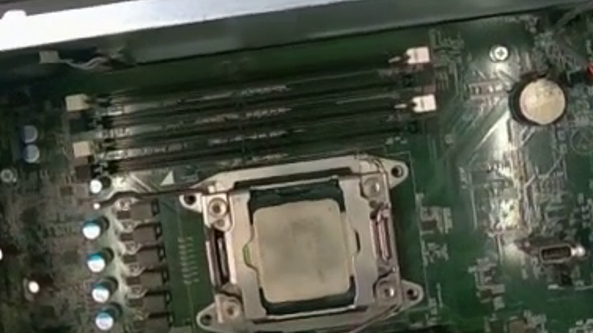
- From this photo, how wide is the coin battery located at 537,101 (inches)? Number only.
= 0.9
- From the coin battery located at 537,101, how far is the silver cpu cover located at 222,248 (inches)? Number only.
= 6.0
